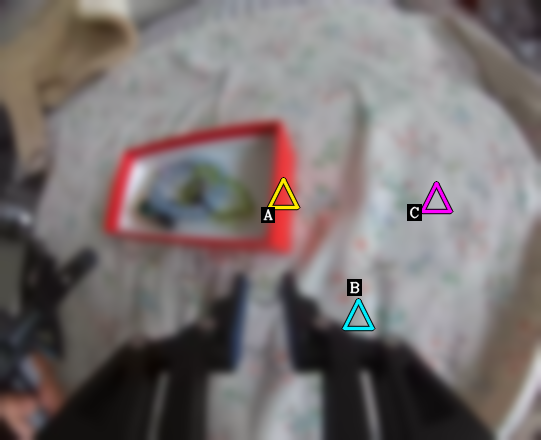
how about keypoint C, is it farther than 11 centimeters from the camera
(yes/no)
Yes
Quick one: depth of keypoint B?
Around 16.4 centimeters
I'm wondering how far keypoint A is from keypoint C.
Around 14.5 centimeters
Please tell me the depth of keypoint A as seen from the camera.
Around 16.4 centimeters
